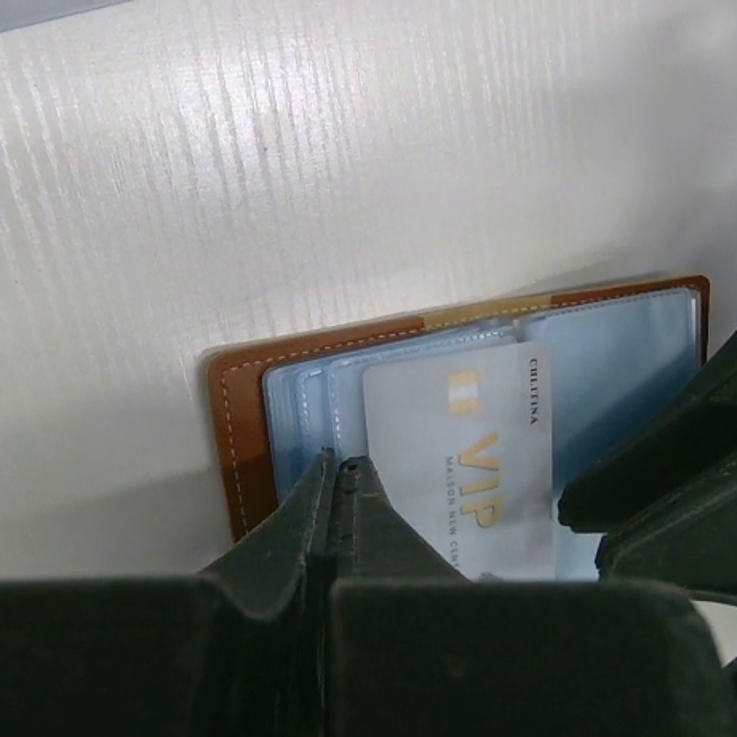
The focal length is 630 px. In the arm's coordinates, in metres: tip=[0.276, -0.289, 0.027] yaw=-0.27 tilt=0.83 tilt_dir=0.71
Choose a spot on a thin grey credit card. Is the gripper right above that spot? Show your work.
Thin grey credit card: pixel (458, 422)
Going straight down, the gripper lands at: (324, 455)
Error right in the picture ≈ 0.031 m
Error up in the picture ≈ 0.008 m
Picture right, in the arm's axes = (cos(yaw), sin(yaw)) = (cos(-0.27), sin(-0.27)) = (0.964, -0.267)
Picture up, in the arm's axes = (-sin(yaw), cos(yaw)) = (0.267, 0.964)
Move = error right * picture right + error up * picture up = 0.031 * (0.964, -0.267) + 0.008 * (0.267, 0.964) = (0.032, -0.001) m
New position = tip + move = (0.276, -0.289) + (0.032, -0.001) = (0.308, -0.290) m
Distance to move = sqrt(0.032^2 + (-0.001)^2) = 0.032 m
Lined up (within 0.02 m)? 0.032 >= 0.02, so no
